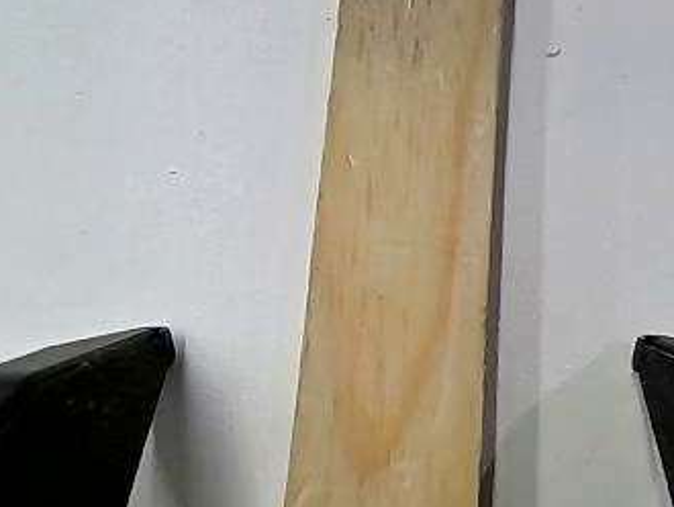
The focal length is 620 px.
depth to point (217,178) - 11.7 cm
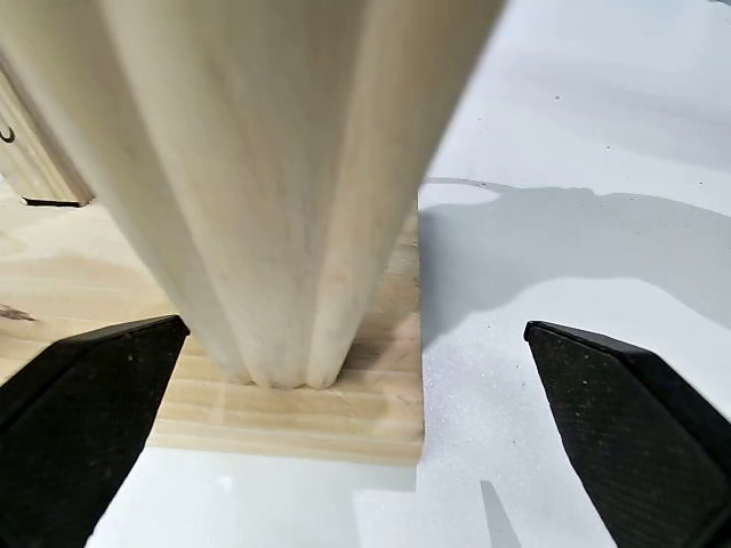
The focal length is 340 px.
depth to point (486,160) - 24.9 cm
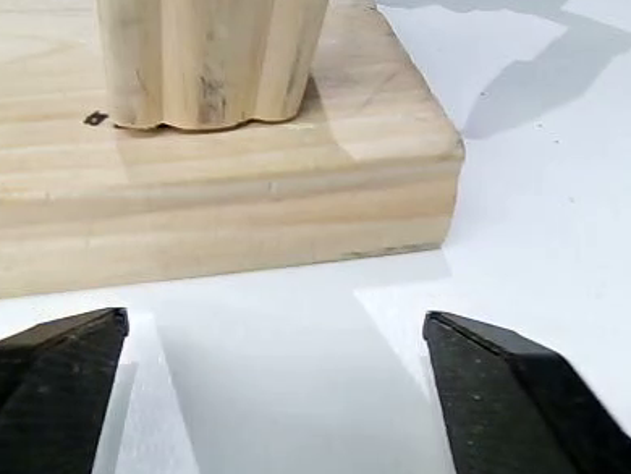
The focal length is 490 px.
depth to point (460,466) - 8.0 cm
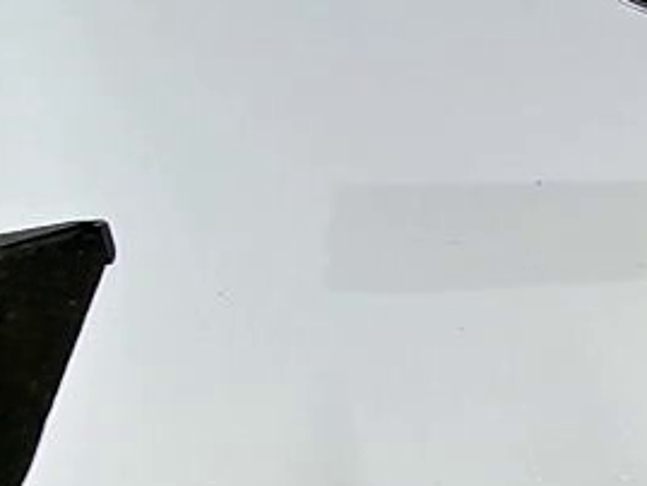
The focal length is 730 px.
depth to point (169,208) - 22.4 cm
